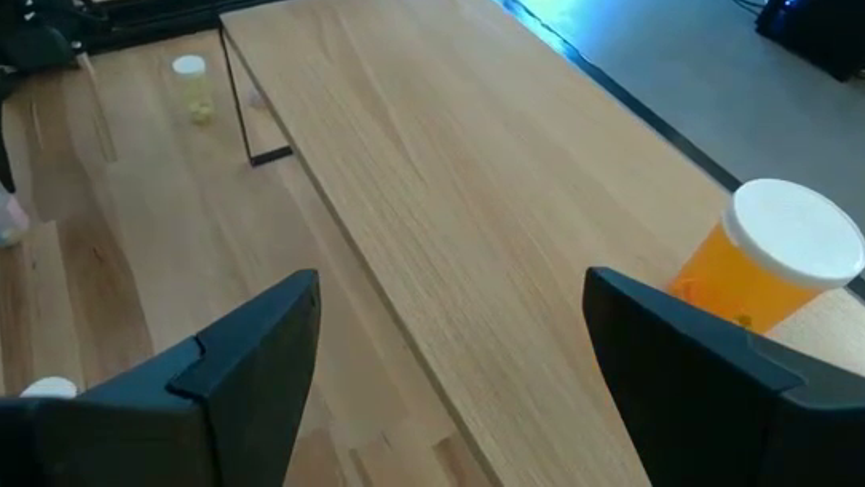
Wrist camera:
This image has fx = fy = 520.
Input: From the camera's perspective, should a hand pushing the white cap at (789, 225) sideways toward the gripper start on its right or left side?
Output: right
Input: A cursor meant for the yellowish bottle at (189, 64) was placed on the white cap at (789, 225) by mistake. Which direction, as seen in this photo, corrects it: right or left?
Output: left
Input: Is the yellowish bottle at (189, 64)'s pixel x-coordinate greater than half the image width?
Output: no
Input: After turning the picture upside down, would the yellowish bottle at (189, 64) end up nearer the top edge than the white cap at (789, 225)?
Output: no
